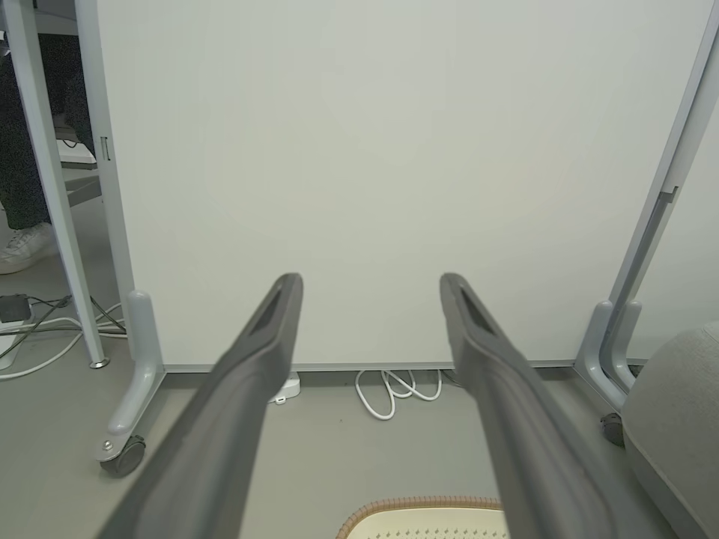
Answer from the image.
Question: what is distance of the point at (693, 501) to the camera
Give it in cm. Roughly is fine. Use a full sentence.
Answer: Measured from the camera, the point at (693, 501) is 46 cm away.

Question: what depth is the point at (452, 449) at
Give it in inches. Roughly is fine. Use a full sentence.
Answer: Seen from the camera, the point at (452, 449) lies at a depth of 27 in.

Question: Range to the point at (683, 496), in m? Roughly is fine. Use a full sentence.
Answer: Looking through the camera, the point at (683, 496) is about 0.48 m away.

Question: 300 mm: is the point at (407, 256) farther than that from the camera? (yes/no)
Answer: yes

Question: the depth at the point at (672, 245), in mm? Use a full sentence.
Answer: The distance between the lens and the point at (672, 245) is 720 mm.

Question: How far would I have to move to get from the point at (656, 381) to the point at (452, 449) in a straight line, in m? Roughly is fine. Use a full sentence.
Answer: The 3D distance between the point at (656, 381) and the point at (452, 449) comes to 0.37 m.

